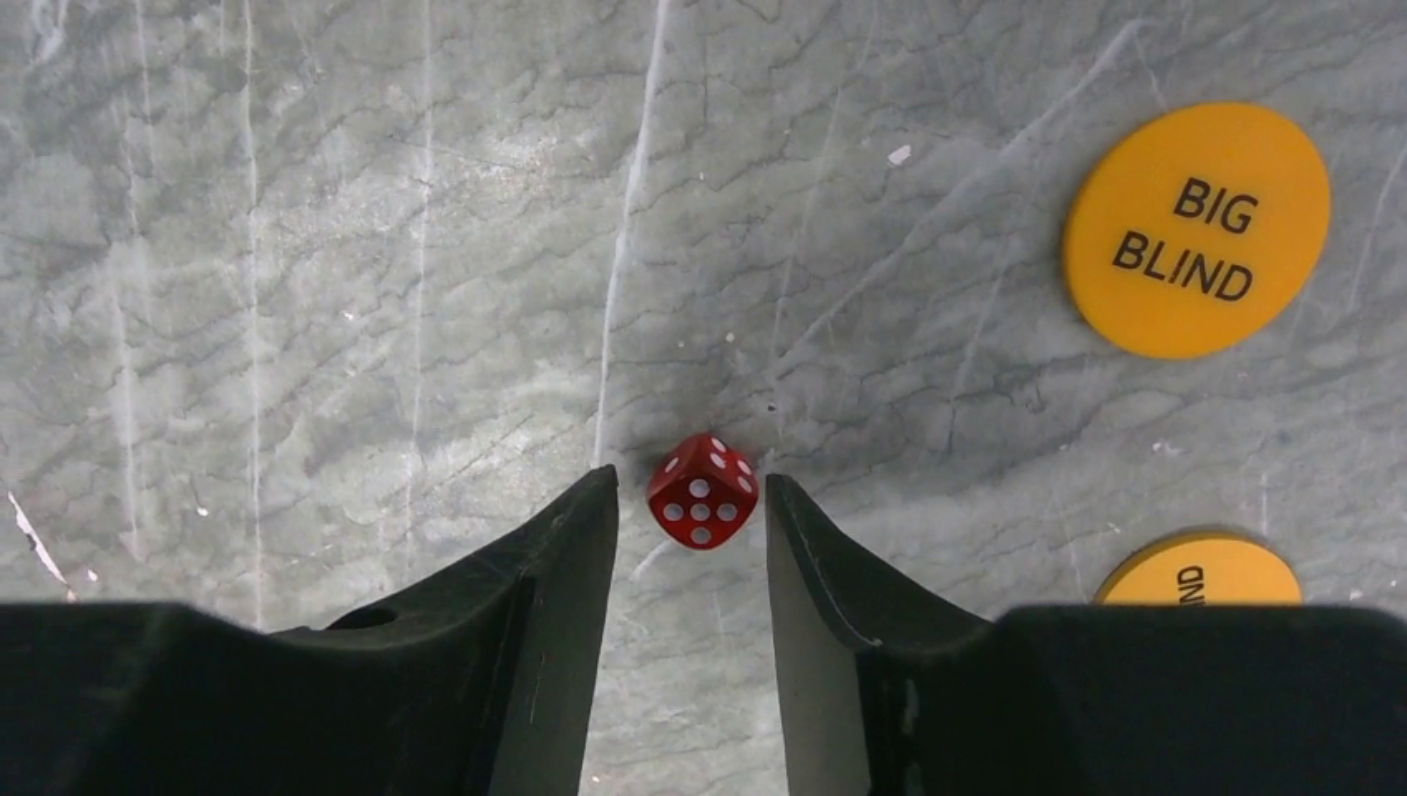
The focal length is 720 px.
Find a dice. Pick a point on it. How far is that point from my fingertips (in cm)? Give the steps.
Where the fingertips would meet: pixel (688, 485), depth: about 14.9 cm
Dice: pixel (701, 493), depth: about 14.6 cm
Forward = object depth - fingertip depth = 14.6 - 14.9 = -0.3 cm
Right of the fingertips: about 0.3 cm
Down from the fingertips: about 0.1 cm
Straight-line distance = sqrt(forward^2 + right^2 + down^2) = sqrt((-0.3)^2 + 0.3^2 + 0.1^2) = 0.4 cm
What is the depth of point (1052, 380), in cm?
15.2
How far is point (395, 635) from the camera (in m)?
0.06
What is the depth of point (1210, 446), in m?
0.16
